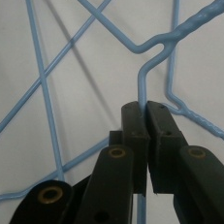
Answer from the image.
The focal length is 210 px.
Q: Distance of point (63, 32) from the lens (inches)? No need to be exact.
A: 8 in.
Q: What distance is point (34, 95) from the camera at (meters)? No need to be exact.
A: 0.19 m.
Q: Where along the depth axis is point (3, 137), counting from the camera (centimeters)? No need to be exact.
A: 18 cm.
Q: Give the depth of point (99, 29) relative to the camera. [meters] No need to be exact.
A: 0.20 m.
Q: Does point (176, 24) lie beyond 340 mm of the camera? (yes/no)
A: No.
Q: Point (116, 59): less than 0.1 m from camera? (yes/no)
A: No.
